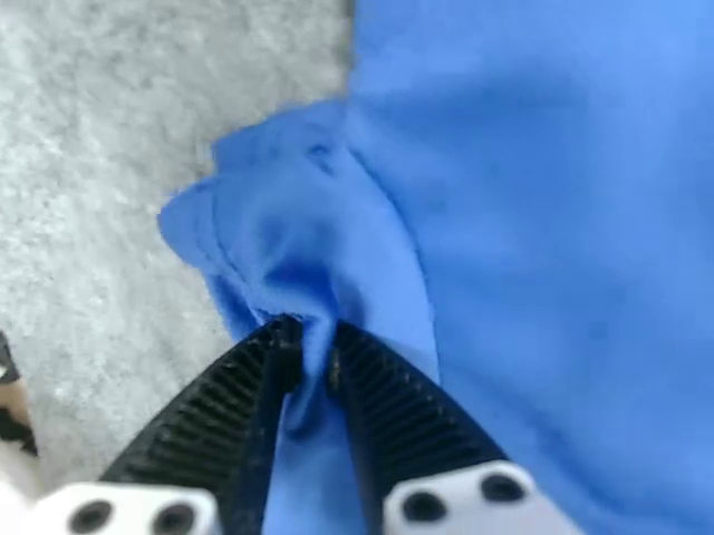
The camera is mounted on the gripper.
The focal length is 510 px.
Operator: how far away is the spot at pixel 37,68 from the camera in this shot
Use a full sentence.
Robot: In this image, the depth of the spot at pixel 37,68 is roughly 11.0 centimetres.
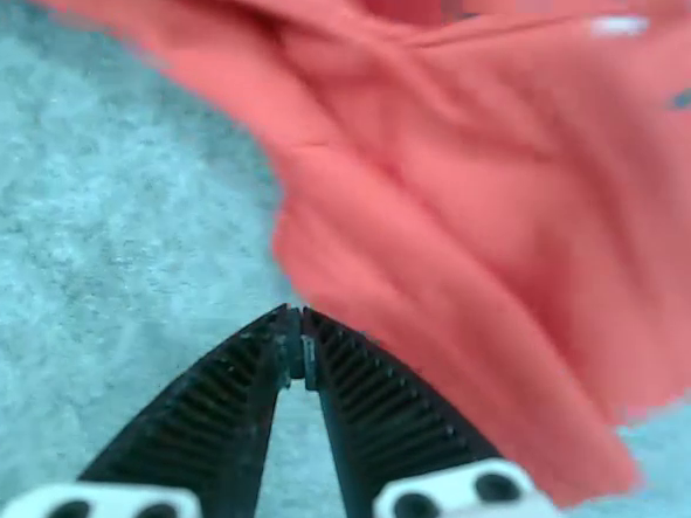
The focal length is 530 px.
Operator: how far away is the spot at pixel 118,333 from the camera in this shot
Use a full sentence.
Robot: In this image, the depth of the spot at pixel 118,333 is roughly 15.9 centimetres.
